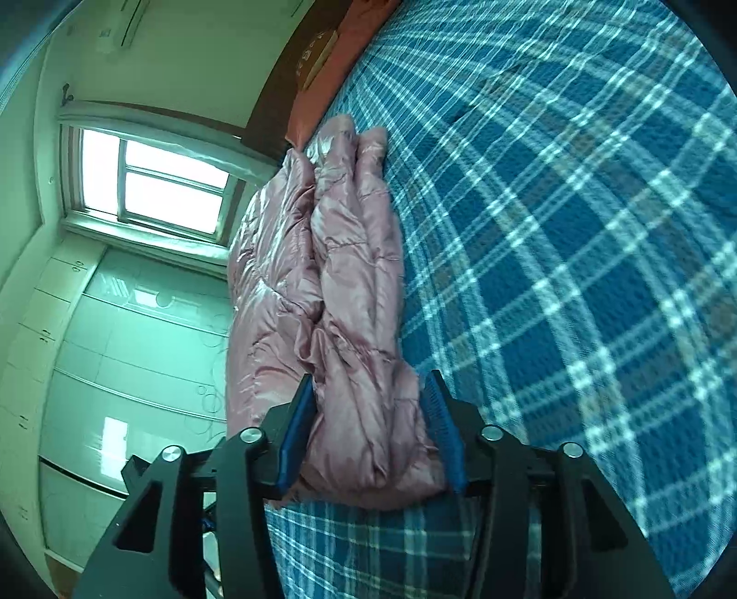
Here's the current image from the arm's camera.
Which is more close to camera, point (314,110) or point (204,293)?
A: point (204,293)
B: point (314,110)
B: point (314,110)
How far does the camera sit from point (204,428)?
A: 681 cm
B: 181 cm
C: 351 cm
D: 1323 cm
B: 181 cm
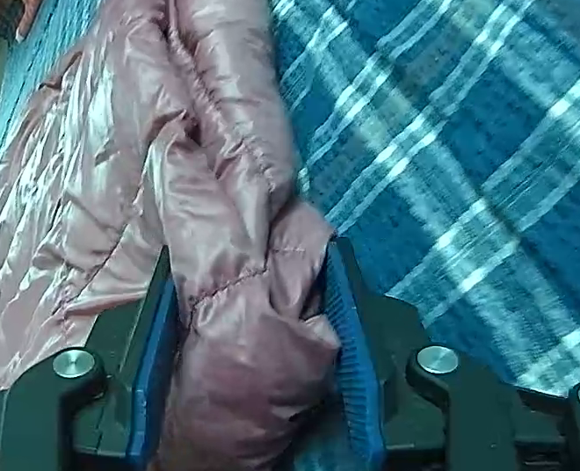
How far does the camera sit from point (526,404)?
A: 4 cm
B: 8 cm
B: 8 cm
